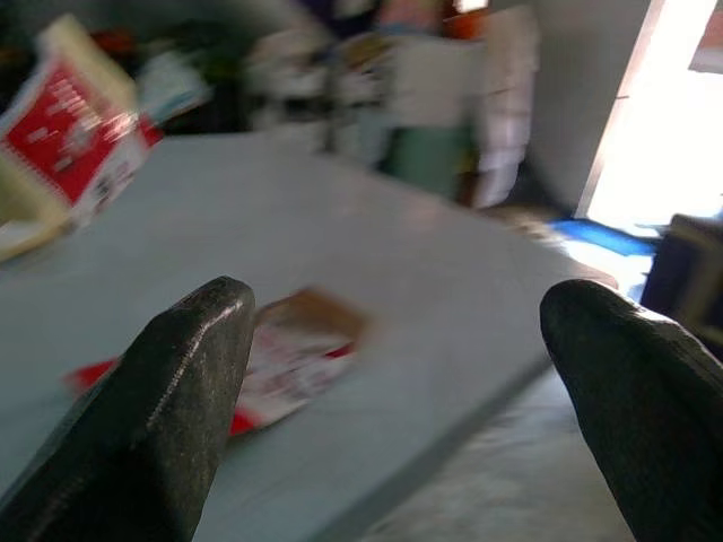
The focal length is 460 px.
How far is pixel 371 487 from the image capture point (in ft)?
0.803

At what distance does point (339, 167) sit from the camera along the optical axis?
890 mm

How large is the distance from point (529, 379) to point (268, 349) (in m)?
0.196

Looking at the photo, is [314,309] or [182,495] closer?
[182,495]

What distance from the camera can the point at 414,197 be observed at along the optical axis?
2.726 ft

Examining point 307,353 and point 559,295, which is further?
point 307,353

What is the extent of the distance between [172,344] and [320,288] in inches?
13.89

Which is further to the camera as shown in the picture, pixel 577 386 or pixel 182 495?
pixel 577 386

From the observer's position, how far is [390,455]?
0.265 meters

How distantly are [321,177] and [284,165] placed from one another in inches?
3.25

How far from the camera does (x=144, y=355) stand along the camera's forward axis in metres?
0.065

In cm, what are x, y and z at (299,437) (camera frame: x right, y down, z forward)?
(-3.8, 10.1, 26.6)

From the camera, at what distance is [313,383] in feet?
0.977

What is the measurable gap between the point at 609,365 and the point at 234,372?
6.8 cm

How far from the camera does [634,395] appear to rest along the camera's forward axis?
0.234ft

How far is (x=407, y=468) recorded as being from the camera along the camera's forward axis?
25.9 centimetres

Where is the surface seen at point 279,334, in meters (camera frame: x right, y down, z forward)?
(-0.061, 0.049, 0.326)

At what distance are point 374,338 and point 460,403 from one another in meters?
0.086

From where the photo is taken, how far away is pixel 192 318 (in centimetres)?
7.5

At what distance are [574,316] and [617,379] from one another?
0.016 metres

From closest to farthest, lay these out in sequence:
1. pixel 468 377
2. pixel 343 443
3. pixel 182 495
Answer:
pixel 182 495 → pixel 343 443 → pixel 468 377

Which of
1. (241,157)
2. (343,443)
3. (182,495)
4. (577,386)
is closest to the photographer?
(182,495)

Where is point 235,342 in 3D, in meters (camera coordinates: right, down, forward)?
(-0.025, 0.015, 0.088)
